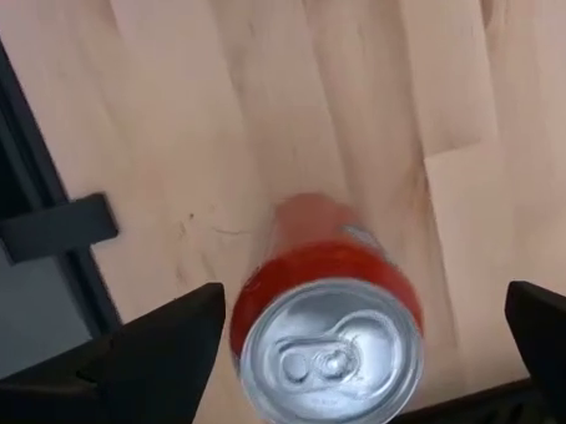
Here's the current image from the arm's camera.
Where does the red can at pixel [326, 327] sit laterally compared with the fingertips in centimeters? -> 1.2 centimetres to the left
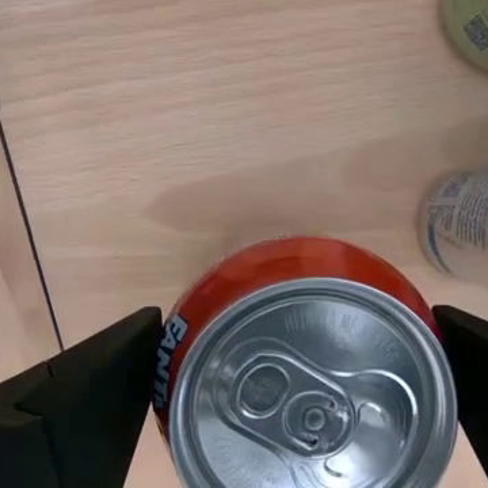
Where does the upright orange can at pixel [296, 373] sit laterally compared with the fingertips in centimeters? -> 0.3 centimetres to the left
